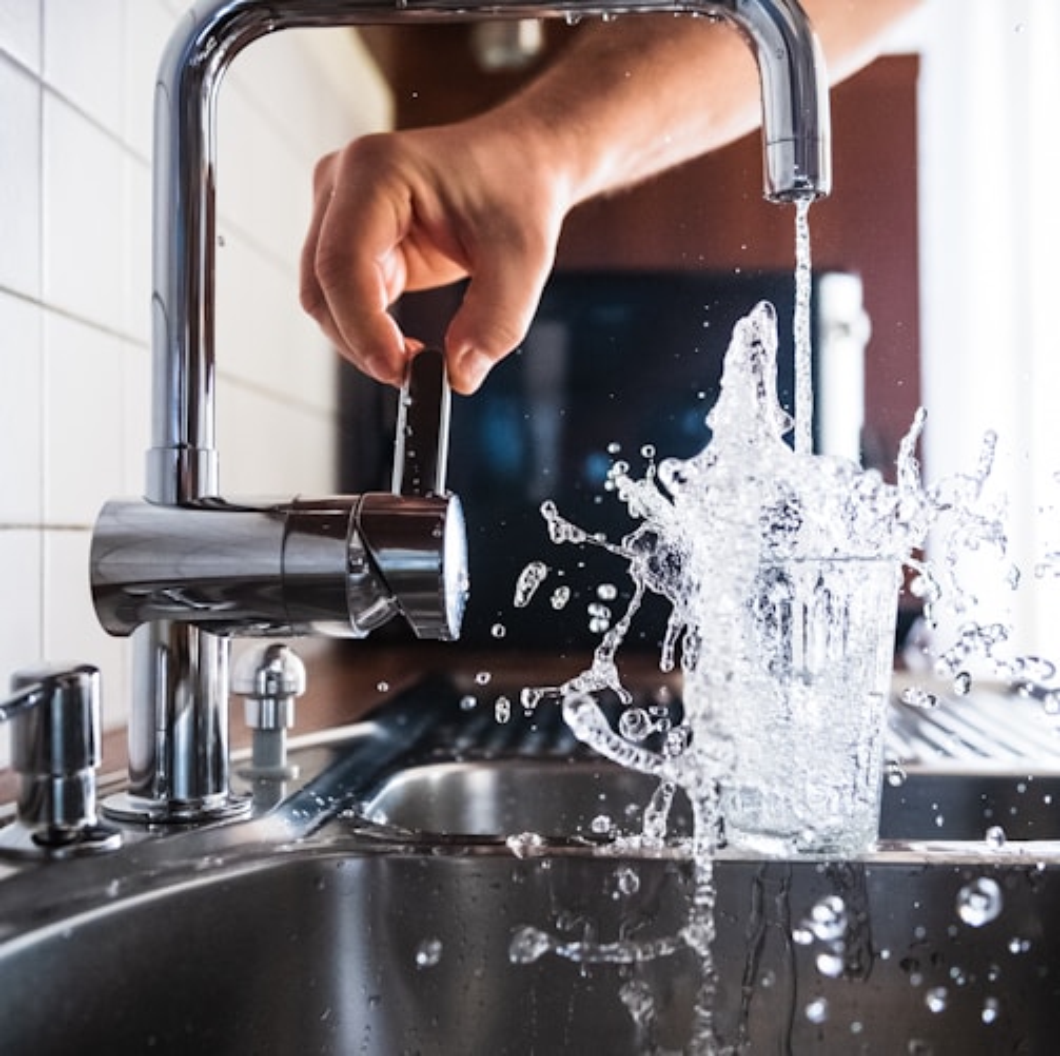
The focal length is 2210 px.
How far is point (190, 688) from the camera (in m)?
0.74
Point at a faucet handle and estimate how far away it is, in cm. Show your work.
Location: (420, 511)
Opposite edges: (420, 353), (422, 637)
Span in pixels = √((422 − 420)² + (637 − 353)²) = 284 px
True span ≈ 9.2 cm
Distance from the camera = focal length × true span ÷ span in pixels = 2210 × 9.2 ÷ 284 = 71.6 cm
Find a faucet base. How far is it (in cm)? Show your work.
Location: (175, 808)
Opposite edges: (102, 808), (251, 806)
Span in pixels = √((251 − 102)² + (808 − 806)²) = 149 px
True span ≈ 5.0 cm
Distance from the camera = focal length × true span ÷ span in pixels = 2210 × 5.0 ÷ 149 = 74.2 cm
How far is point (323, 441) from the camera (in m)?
1.11
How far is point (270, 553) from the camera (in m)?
0.71
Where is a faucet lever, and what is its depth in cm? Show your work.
Location: (422, 426)
Opposite edges: (416, 494), (430, 348)
Span in pixels = √((430 − 416)² + (494 − 348)²) = 147 px
True span ≈ 5.1 cm
Distance from the camera = focal length × true span ÷ span in pixels = 2210 × 5.1 ÷ 147 = 76.7 cm
